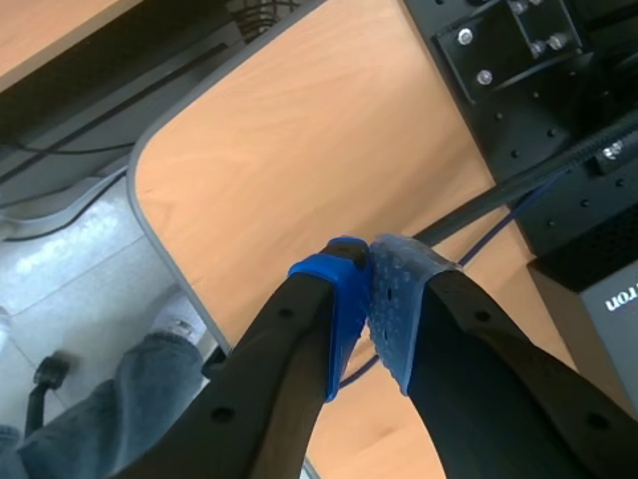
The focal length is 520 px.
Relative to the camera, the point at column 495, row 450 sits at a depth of 3.1 in.
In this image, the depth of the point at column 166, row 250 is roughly 15.2 in.
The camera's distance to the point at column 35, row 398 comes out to 42.3 in.
